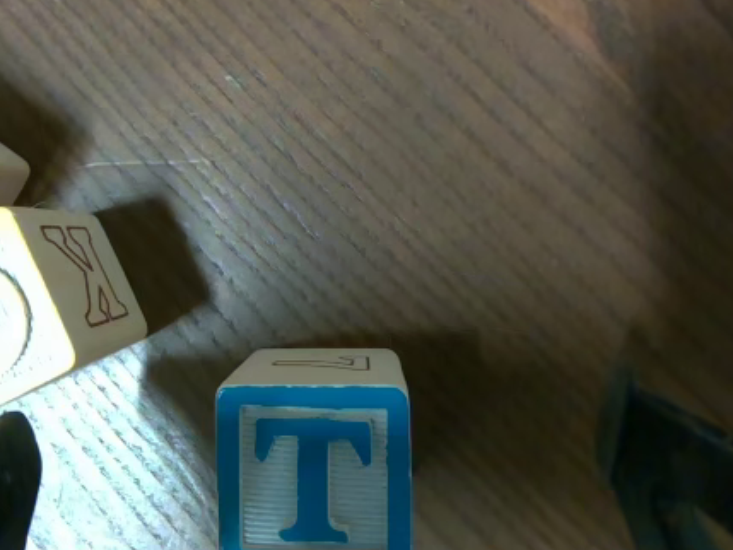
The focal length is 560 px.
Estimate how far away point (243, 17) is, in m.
0.12
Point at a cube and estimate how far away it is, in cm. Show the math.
Position in the image: (313, 403)
Endpoints: (217, 453), (409, 453)
Apparent span = 409 - 217 = 192 px
Actual span: about 2.9 cm
Distance = focal length * actual span / apparent span = 560 * 2.9 / 192 = 8.5 cm
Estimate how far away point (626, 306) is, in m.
0.11
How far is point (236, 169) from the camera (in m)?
0.12
